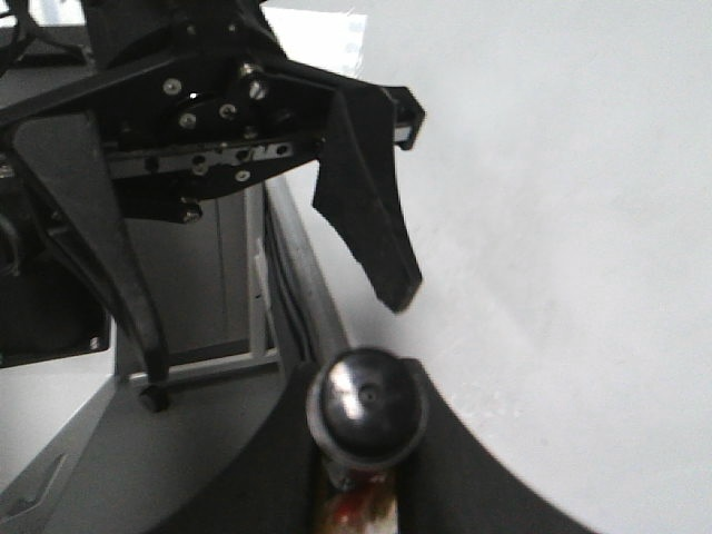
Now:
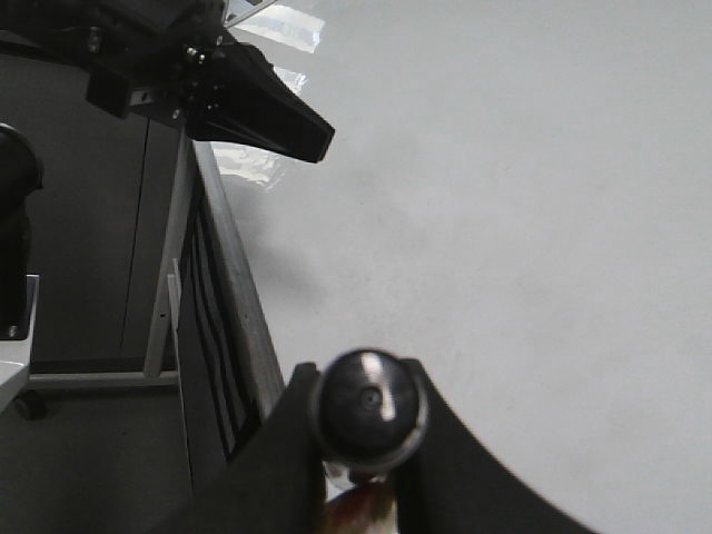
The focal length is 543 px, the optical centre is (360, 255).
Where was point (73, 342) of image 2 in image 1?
[183, 333]
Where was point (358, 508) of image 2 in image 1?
moved
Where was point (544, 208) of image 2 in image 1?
[640, 108]
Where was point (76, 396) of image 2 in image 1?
[196, 383]
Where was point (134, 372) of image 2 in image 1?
[242, 354]
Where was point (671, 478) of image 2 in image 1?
out of view
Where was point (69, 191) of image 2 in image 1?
hidden
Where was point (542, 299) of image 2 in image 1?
[651, 222]
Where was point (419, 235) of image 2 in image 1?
[488, 170]
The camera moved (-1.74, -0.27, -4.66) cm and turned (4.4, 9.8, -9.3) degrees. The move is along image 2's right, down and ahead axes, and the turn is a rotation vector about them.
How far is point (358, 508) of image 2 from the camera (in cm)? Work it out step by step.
Same point in image 1: it moved, so can't triangulate
Depth by eye ≈ 9.6 cm
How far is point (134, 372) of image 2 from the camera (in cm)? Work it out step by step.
Same point in image 1: (242, 354)
Lens distortion: small
Without the rotation = (242, 354) rotated by (-4.4, -9.8, 9.3) degrees = (118, 375)
Disparity in x = 118 - 134 = -16 px
Pixels from centre = 118 - 360 = -242 px
Depth = (focal length · move right - pixels from centre · move ahead) / disparity = (543 · (-1.74) - (-242) · (-4.66)) / (-16) = (-944.82 - 1127.72) / (-16) = -2072.54 / (-16) = 129.5 cm
